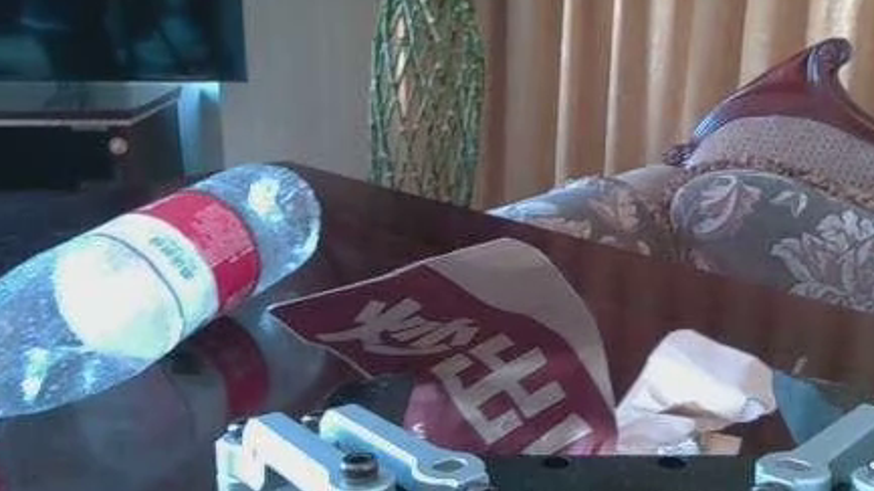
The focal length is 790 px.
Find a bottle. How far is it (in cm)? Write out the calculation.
Location: (83, 316)
Endpoints: (75, 239), (138, 373)
Size in the image = sqrt((138 - 75)^2 + (373 - 239)^2) = 148 px
True size ≈ 6.0 cm
Depth = focal length * true size / size in the image = 790 * 6.0 / 148 = 32.0 cm
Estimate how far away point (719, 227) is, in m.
1.424
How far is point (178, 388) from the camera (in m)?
0.319
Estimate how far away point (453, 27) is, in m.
2.019
